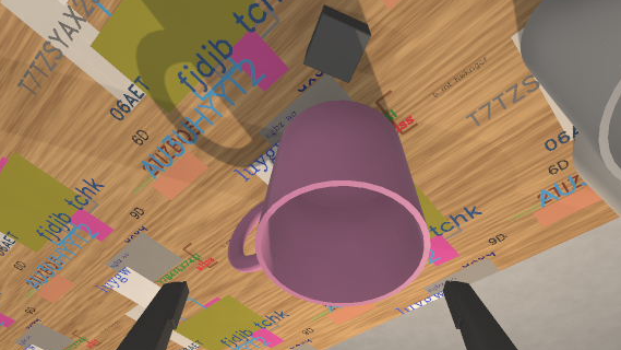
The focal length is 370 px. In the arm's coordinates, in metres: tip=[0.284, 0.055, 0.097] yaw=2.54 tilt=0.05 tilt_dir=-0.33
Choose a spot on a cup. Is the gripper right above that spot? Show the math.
Cup: at (598, 61)
Where the gripper would land: (323, 127)
Offset right in the picture ≈ 0.102 m
Offset up in the picture ≈ 0.067 m
Picture right, in the arm's axes = (cos(yaw), sin(yaw)) = (cos(2.54), sin(2.54)) = (-0.824, 0.566)
Picture up, in the arm's axes = (-sin(yaw), cos(yaw)) = (-0.566, -0.824)
Move = offset right × picture right + offset up × picture up = 0.102 × (-0.824, 0.566) + 0.067 × (-0.566, -0.824) = (-0.122, 0.003) m
New position = tip + move = (0.284, 0.055) + (-0.122, 0.003) = (0.162, 0.058) m
Distance to move = √((-0.122)² + 0.003²) = 0.122 m
Lined up (within 0.02 m)? 0.122 ≥ 0.02, so no
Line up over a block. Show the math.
Block: at (337, 44)
Where the gripper would land: (323, 127)
Offset right in the picture ≈ 0.007 m
Offset up in the picture ≈ 0.058 m
Picture right, in the arm's axes = (cos(yaw), sin(yaw)) = (cos(2.54), sin(2.54)) = (-0.824, 0.566)
Picture up, in the arm's axes = (-sin(yaw), cos(yaw)) = (-0.566, -0.824)
Move = offset right × picture right + offset up × picture up = 0.007 × (-0.824, 0.566) + 0.058 × (-0.566, -0.824) = (-0.039, -0.044) m
New position = tip + move = (0.284, 0.055) + (-0.039, -0.044) = (0.245, 0.011) m
Distance to move = √((-0.039)² + (-0.044)²) = 0.059 m
Lined up already (within 0.02 m)? 0.059 ≥ 0.02, so no
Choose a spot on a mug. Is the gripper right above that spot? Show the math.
Mug: at (337, 222)
Where the gripper would land: (323, 127)
Offset right in the picture ≈ 0.012 m
Offset up in the picture ≈ -0.067 m
Picture right, in the arm's axes = (cos(yaw), sin(yaw)) = (cos(2.54), sin(2.54)) = (-0.824, 0.566)
Picture up, in the arm's axes = (-sin(yaw), cos(yaw)) = (-0.566, -0.824)
Move = offset right × picture right + offset up × picture up = 0.012 × (-0.824, 0.566) + (-0.067) × (-0.566, -0.824) = (0.028, 0.062) m
New position = tip + move = (0.284, 0.055) + (0.028, 0.062) = (0.312, 0.117) m
Distance to move = √(0.028² + 0.062²) = 0.068 m
Lined up (within 0.02 m)? 0.068 ≥ 0.02, so no
